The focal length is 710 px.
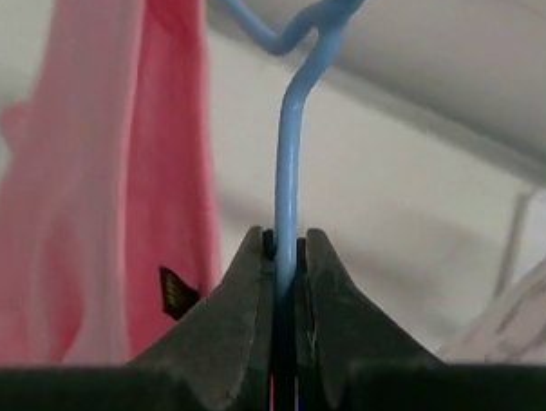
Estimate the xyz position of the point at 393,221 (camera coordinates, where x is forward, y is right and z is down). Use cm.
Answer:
(66.9, 11.3, 1.4)

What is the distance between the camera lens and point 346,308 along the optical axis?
98 millimetres

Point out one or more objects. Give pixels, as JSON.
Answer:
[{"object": "t-shirt", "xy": [129, 160]}]

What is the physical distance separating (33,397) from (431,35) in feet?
2.328

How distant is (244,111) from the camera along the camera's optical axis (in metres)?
0.667

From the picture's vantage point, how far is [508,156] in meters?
0.765

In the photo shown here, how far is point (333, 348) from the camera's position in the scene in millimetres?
84

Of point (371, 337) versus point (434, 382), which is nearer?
point (434, 382)

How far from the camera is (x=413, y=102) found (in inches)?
30.94

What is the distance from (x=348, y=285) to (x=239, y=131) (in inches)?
21.90

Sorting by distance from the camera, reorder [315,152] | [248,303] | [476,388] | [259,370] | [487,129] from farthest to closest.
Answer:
1. [487,129]
2. [315,152]
3. [248,303]
4. [259,370]
5. [476,388]

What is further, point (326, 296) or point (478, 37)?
point (478, 37)

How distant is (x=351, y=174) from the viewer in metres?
0.675

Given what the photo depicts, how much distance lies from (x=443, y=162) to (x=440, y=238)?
8.6cm

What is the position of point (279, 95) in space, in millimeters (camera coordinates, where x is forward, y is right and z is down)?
(689, 7, -108)

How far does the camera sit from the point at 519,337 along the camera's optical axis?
0.390 metres

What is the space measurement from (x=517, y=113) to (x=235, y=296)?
0.719 metres

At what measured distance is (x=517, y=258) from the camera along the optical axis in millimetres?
683
